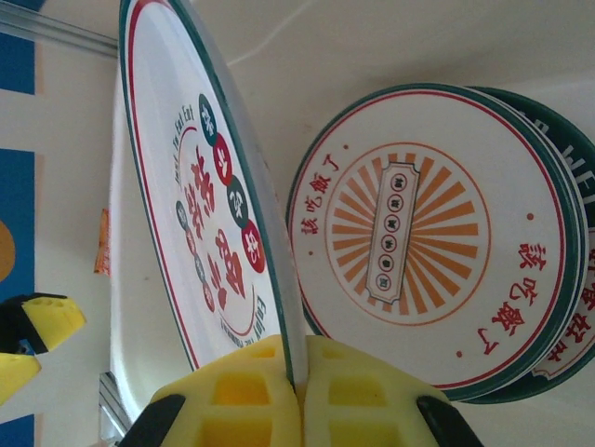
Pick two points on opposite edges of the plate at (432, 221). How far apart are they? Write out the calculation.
Actual size ≈ 17.8 cm
Edge pixels: (301, 164), (575, 300)
Apparent size = √((575 − 301)² + (300 − 164)²) = 306 px
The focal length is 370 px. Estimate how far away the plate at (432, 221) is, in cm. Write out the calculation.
Depth = focal length × actual size ÷ apparent size = 370 × 17.8 ÷ 306 = 21.5 cm
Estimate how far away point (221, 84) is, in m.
0.074
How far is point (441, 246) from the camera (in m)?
0.207
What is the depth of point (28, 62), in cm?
67.8
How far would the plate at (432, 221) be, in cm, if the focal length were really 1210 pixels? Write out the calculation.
Depth = focal length × actual size ÷ apparent size = 1210 × 17.8 ÷ 306 = 70.4 cm
